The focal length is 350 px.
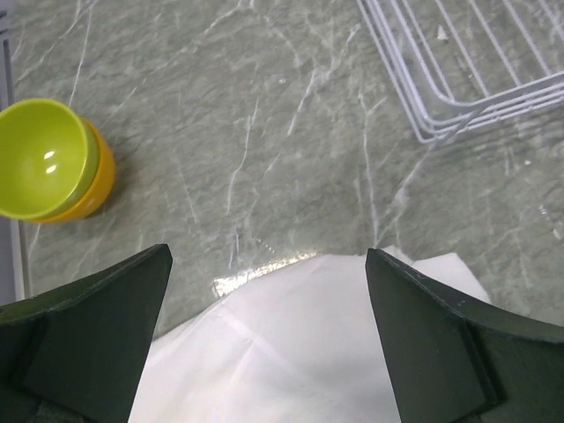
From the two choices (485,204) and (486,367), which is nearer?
(486,367)

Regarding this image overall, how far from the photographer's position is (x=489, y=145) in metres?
0.330

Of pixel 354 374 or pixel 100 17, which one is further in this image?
pixel 100 17

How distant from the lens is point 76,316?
0.273 ft

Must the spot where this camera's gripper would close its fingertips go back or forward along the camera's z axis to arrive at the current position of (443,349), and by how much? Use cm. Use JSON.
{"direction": "back", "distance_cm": 7.1}

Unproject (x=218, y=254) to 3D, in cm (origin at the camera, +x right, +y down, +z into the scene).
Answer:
(-6.1, 4.0, 34.2)

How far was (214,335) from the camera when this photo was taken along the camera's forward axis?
286mm

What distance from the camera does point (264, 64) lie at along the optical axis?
39.0 cm

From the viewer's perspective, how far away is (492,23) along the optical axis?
36.1 centimetres

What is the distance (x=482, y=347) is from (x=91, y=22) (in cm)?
55.1

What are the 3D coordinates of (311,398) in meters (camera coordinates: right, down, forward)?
(0.024, 0.145, 0.269)

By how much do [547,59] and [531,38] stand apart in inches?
1.12

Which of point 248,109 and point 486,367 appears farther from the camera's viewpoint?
point 248,109

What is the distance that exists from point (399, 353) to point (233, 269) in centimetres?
24.5

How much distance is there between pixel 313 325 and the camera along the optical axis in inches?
10.64

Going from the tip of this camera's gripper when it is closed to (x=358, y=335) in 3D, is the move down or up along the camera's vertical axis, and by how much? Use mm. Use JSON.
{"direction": "down", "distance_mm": 74}

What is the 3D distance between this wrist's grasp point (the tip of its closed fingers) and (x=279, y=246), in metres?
0.187

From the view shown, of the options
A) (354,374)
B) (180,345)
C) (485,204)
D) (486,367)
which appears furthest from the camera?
(485,204)

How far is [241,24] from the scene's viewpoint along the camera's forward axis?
0.409 m

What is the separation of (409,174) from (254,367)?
226mm

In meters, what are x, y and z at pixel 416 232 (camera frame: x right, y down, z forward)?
(0.126, 0.017, 0.320)

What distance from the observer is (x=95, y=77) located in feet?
1.382

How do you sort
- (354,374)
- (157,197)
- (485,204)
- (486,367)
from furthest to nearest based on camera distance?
(157,197) > (485,204) > (354,374) > (486,367)

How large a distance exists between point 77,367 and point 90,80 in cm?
43.4

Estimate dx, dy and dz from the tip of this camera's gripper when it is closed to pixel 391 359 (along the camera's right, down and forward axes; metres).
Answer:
(0.043, 0.031, -0.035)

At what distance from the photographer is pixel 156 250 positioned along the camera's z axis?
0.450ft

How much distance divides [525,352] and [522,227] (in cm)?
31.3
